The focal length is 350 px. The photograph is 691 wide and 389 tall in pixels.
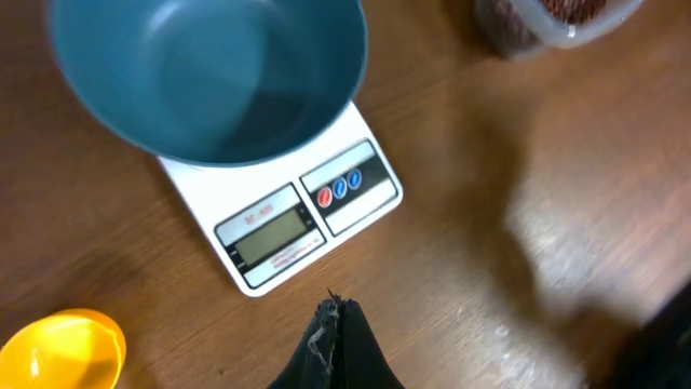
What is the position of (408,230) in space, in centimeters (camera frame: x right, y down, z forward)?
(5.5, 3.1, 31.0)

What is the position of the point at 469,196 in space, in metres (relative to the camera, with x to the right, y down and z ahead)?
(0.116, 0.001, 0.329)

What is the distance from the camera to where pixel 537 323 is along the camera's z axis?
32.5 cm

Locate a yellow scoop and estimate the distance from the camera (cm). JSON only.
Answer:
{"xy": [59, 351], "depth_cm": 23.3}

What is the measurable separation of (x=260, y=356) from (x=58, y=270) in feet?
0.515

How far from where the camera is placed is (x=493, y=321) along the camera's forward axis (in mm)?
315

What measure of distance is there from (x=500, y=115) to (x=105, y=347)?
38.9 cm

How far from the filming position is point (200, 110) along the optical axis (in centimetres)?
24.6

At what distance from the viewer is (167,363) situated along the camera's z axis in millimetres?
253

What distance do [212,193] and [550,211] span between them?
1.035 feet

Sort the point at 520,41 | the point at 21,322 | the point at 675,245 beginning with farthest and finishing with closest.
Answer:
the point at 675,245
the point at 520,41
the point at 21,322

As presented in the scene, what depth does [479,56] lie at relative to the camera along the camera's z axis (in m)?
0.358

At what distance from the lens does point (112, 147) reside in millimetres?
267

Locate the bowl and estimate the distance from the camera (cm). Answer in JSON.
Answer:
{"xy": [216, 75], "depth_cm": 25.4}

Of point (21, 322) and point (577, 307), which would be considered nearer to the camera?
point (21, 322)

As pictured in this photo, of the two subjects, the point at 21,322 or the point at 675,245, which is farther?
the point at 675,245

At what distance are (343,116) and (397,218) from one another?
10.0cm

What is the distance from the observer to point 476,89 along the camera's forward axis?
35.0 cm

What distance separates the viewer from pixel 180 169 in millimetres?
254

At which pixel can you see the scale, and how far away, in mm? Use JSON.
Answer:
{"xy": [313, 220], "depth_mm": 275}
